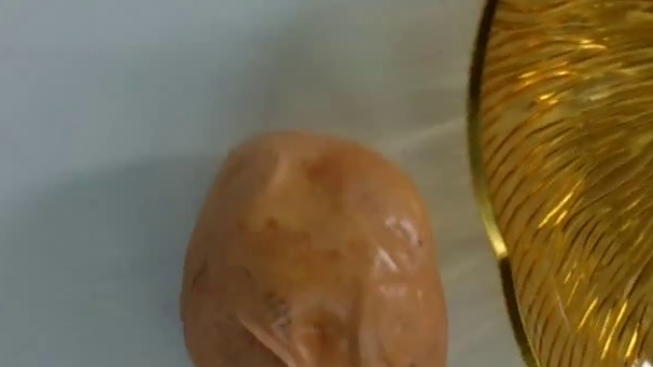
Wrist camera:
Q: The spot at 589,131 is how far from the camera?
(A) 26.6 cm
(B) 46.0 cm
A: A
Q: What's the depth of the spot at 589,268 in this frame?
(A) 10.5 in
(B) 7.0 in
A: A
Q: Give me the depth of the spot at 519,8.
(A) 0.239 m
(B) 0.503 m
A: A
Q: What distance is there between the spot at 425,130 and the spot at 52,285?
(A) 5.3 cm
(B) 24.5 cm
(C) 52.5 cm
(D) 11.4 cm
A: D
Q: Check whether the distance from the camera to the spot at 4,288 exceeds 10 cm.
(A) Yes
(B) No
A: A
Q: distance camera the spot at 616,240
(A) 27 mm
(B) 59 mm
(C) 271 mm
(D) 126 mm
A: C
